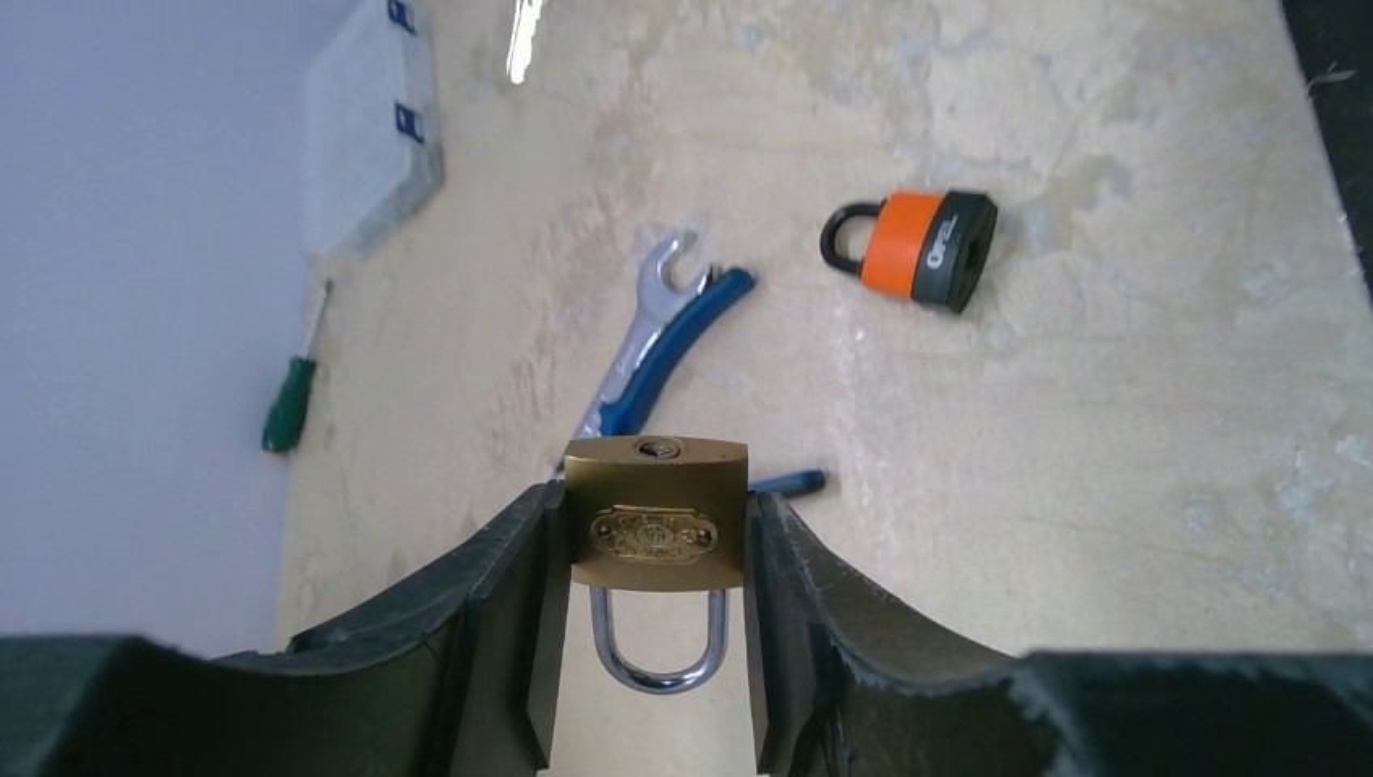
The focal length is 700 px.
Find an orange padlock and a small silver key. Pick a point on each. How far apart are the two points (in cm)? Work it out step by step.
Orange padlock: at (922, 263), depth ≈ 26.8 cm
Small silver key: at (517, 68), depth ≈ 50.5 cm
Difference in the image plane ≈ 28.7 cm
Depth difference = 50.5 − 26.8 = 23.7 cm
Straight-line distance = √(difference in the image plane² + depth difference²) = √(28.7² + 23.7²) = 37.2 cm
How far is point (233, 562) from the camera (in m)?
0.571
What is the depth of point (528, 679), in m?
0.113
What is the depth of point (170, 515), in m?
0.544
